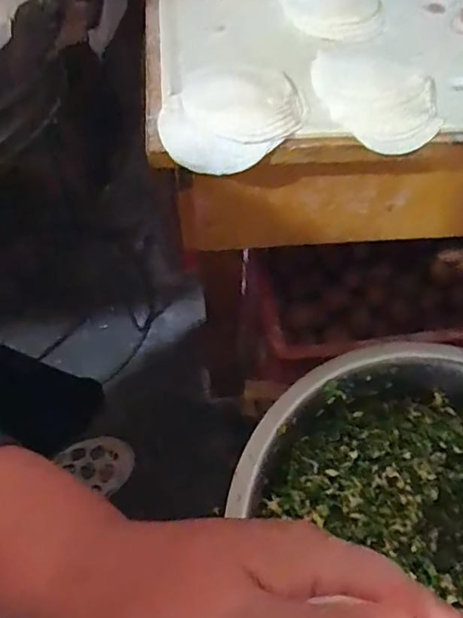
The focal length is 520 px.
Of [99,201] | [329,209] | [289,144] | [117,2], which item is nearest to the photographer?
[289,144]

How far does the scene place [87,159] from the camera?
0.96m

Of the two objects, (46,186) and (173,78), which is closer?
(173,78)

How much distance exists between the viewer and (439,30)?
0.41 meters

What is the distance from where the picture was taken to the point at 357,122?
35.0 centimetres

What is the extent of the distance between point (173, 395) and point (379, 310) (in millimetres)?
360

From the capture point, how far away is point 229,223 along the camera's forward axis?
456 millimetres

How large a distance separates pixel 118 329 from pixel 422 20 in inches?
26.74

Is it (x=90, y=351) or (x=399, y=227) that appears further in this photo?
(x=90, y=351)

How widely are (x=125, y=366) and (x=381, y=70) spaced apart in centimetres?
65.4

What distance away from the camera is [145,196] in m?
0.98

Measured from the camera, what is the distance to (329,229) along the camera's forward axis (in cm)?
47.5

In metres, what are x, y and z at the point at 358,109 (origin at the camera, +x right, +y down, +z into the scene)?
(0.087, -0.136, 0.353)

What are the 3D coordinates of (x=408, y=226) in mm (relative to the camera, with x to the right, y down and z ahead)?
(163, -76, 474)

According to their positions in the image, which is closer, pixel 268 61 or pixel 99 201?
pixel 268 61

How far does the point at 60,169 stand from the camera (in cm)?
98.4

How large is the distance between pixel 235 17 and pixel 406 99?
0.535ft

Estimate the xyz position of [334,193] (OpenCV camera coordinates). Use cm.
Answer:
(8.7, -9.7, 43.4)

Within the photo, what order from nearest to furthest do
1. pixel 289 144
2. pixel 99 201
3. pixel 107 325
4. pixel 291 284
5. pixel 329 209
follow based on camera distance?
1. pixel 289 144
2. pixel 329 209
3. pixel 291 284
4. pixel 107 325
5. pixel 99 201

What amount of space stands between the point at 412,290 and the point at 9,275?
0.82 meters

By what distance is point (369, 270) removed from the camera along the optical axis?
32.62 inches

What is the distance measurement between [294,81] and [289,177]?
75 mm

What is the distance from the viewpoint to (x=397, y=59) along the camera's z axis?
38.3 cm
